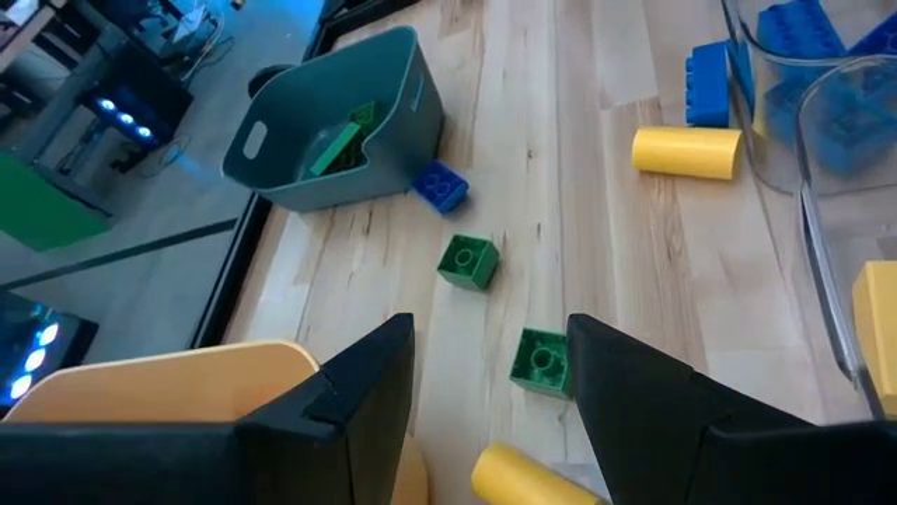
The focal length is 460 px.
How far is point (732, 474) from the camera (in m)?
0.053
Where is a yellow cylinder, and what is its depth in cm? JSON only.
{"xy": [680, 152], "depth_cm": 28.5}
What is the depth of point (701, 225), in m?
0.281
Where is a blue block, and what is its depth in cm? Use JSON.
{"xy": [705, 65], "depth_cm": 30.2}
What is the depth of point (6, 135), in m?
2.989
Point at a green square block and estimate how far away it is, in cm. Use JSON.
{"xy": [468, 261], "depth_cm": 31.9}
